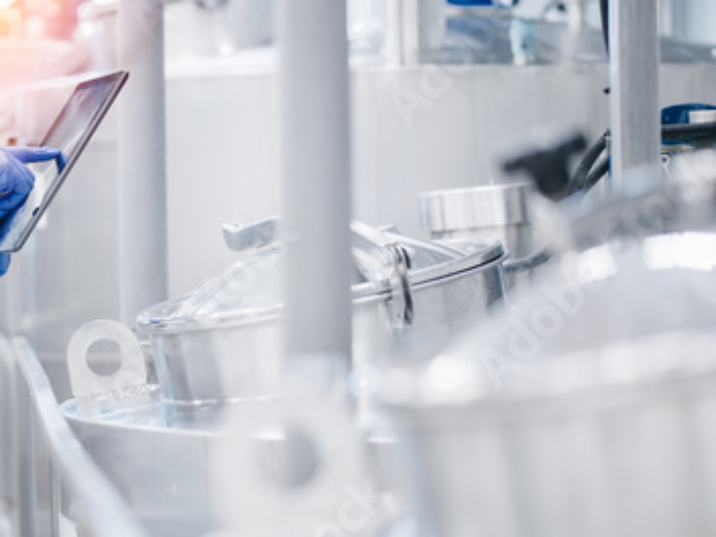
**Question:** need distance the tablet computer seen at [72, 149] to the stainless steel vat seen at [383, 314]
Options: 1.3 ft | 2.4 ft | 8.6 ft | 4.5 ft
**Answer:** 1.3 ft

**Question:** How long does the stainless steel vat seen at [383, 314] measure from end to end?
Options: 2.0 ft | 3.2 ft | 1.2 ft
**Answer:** 1.2 ft

